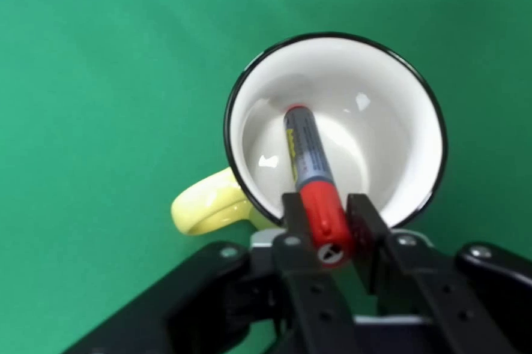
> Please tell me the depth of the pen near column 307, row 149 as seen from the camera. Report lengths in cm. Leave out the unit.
18.2
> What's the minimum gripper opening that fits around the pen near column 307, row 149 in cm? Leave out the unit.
1.4
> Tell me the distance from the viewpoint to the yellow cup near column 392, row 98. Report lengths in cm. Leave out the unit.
18.8
